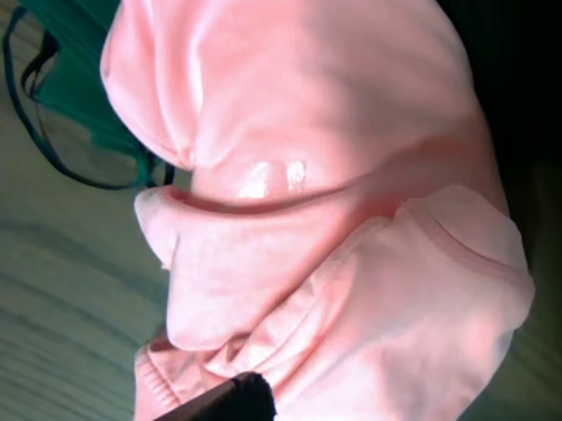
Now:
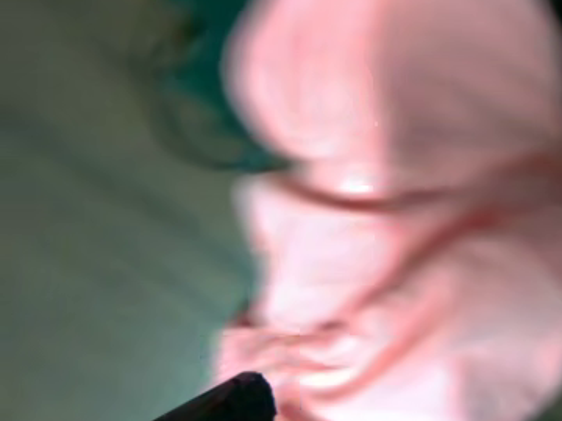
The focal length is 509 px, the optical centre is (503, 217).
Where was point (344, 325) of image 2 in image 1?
[247, 334]
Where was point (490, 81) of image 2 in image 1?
[378, 68]
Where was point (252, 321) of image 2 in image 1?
[170, 343]
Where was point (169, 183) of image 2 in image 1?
[63, 209]
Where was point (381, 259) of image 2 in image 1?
[282, 262]
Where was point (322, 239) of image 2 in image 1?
[219, 249]
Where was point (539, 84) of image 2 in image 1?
[431, 66]
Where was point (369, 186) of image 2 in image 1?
[265, 189]
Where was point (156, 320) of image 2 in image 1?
[70, 354]
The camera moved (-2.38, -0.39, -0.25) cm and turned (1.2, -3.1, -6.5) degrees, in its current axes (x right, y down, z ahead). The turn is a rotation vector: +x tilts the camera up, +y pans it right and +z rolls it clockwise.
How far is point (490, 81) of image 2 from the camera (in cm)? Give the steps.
Match in image 1: (378, 68)
Lens distortion: small
With the camera's turn undone = (378, 68) rotated by (-1.2, 3.1, 6.5) degrees = (424, 70)
Parallax in x = 424 - 490 = -66 px
Pixels from centre = 424 - 503 = -79 px
Depth = (focal length · move right - pixels from centre · move ahead) / parallax = (509 · (-2.38) - (-79) · (-0.25)) / (-66) = (-1211.42 - 19.75) / (-66) = -1231.17 / (-66) = 18.7 cm
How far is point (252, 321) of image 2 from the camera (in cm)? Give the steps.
Match in image 1: (170, 343)
Lens distortion: small
With the camera's turn undone = (170, 343) rotated by (-1.2, 3.1, 6.5) degrees = (194, 314)
Parallax in x = 194 - 252 = -58 px
Pixels from centre = 194 - 503 = -309 px
Depth = (focal length · move right - pixels from centre · move ahead) / parallax = (509 · (-2.38) - (-309) · (-0.25)) / (-58) = (-1211.42 - 77.25) / (-58) = -1288.67 / (-58) = 22.2 cm
